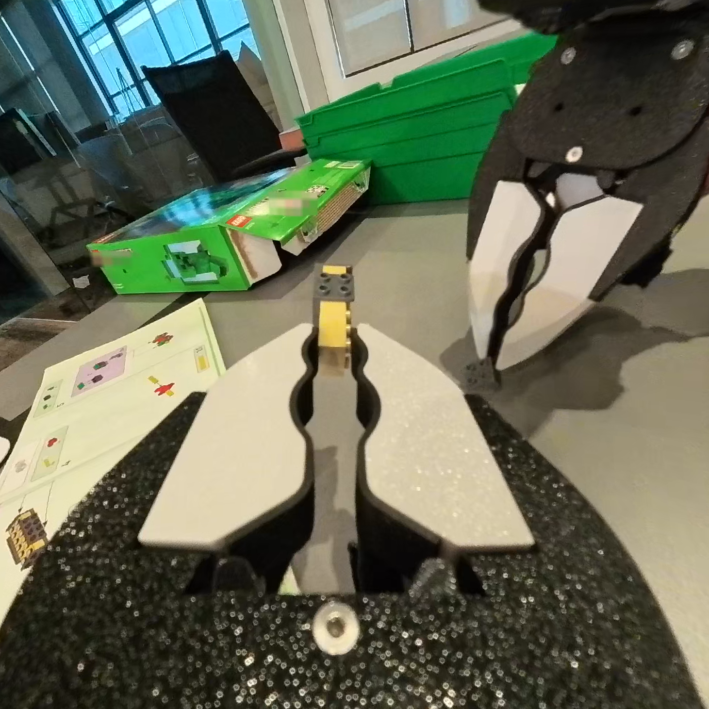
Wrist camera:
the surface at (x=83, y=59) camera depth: 422.8 cm
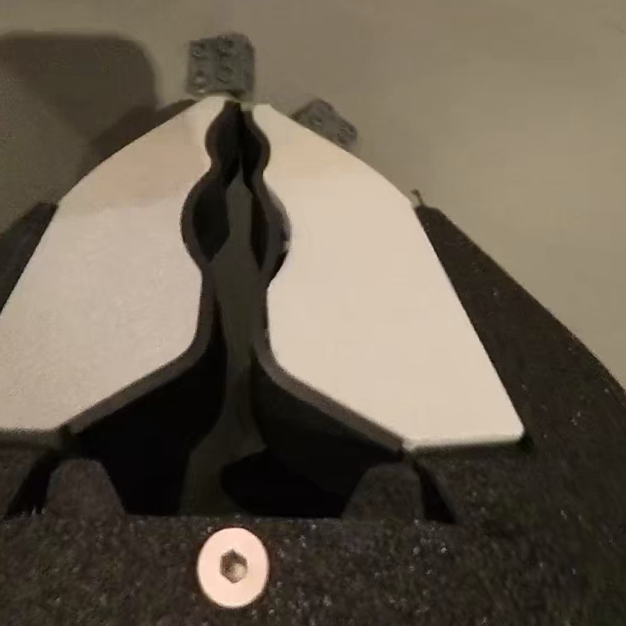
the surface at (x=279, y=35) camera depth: 16.1 cm
